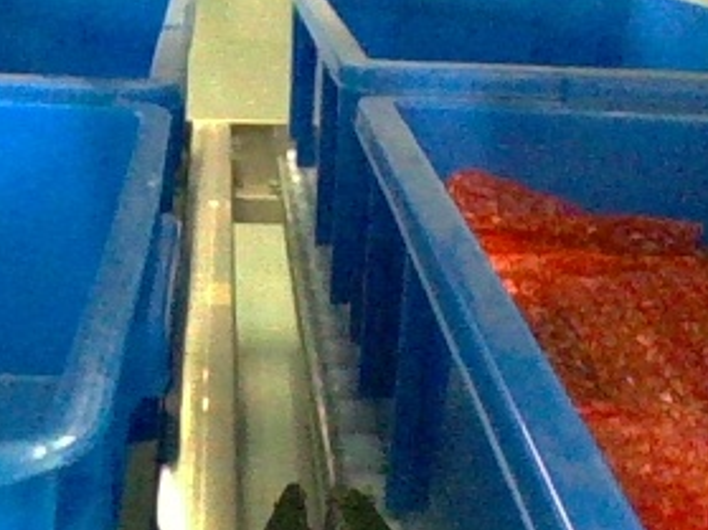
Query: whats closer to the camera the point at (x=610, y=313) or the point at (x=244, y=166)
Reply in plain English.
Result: That would be the point at (x=610, y=313).
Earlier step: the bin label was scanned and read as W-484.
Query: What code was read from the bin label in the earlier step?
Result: W-484
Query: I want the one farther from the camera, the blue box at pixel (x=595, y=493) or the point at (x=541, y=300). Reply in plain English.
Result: I think the point at (x=541, y=300).
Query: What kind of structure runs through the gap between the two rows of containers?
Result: Pale rails or a frame
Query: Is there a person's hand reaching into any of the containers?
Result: No, there is no hand visible in the photo.
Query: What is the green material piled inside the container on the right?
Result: The material in the right-hand container is red, not green, and looks like a textured or mesh-like packing.
